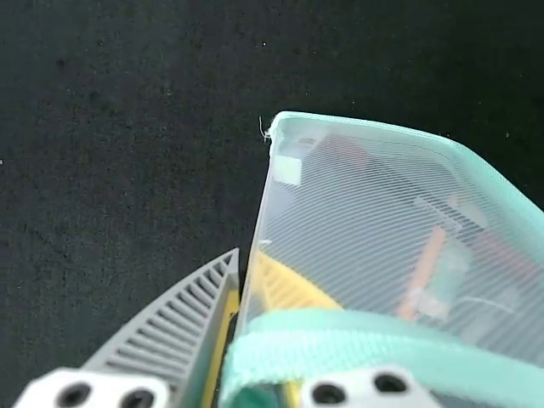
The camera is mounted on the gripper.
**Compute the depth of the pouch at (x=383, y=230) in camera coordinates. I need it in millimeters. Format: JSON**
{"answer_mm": 194}

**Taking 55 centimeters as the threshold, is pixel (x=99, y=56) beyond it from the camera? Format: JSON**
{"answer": false}

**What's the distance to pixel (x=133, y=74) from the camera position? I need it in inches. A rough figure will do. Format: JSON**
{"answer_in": 10}

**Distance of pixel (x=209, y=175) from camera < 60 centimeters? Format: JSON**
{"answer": true}

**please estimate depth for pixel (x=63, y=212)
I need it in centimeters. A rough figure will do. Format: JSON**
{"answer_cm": 27}

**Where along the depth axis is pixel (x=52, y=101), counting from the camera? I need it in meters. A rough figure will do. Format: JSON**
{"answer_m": 0.26}

